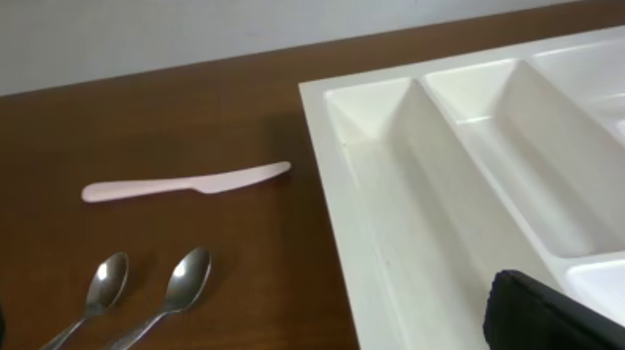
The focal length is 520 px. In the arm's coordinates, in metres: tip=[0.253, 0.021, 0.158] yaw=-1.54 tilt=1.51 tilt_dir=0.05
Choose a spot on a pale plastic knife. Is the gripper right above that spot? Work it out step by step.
Pale plastic knife: at (103, 190)
Spot straight below the gripper: below the picture
Offset right in the picture ≈ -0.154 m
Offset up in the picture ≈ 0.279 m
Picture right, in the arm's axes = (cos(yaw), sin(yaw)) = (cos(-1.54), sin(-1.54)) = (0.031, -1.000)
Picture up, in the arm's axes = (-sin(yaw), cos(yaw)) = (1.000, 0.031)
Move = offset right · picture right + offset up · picture up = -0.154 · (0.031, -1.000) + 0.279 · (1.000, 0.031) = (0.274, 0.163) m
Target = tip + move = (0.253, 0.021) + (0.274, 0.163) = (0.527, 0.184) m
Distance to move = √(0.274² + 0.163²) = 0.319 m
Lined up (within 0.02 m)? 0.319 ≥ 0.02, so no
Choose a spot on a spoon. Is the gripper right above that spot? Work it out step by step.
Spoon: at (110, 276)
Spot straight below the gripper: below the picture
Offset right in the picture ≈ -0.119 m
Offset up in the picture ≈ 0.171 m
Picture right, in the arm's axes = (cos(yaw), sin(yaw)) = (cos(-1.54), sin(-1.54)) = (0.031, -1.000)
Picture up, in the arm's axes = (-sin(yaw), cos(yaw)) = (1.000, 0.031)
Move = offset right · picture right + offset up · picture up = -0.119 · (0.031, -1.000) + 0.171 · (1.000, 0.031) = (0.167, 0.124) m
Target = tip + move = (0.253, 0.021) + (0.167, 0.124) = (0.420, 0.145) m
Distance to move = √(0.167² + 0.124²) = 0.208 m
Lined up (within 0.02 m)? 0.208 ≥ 0.02, so no
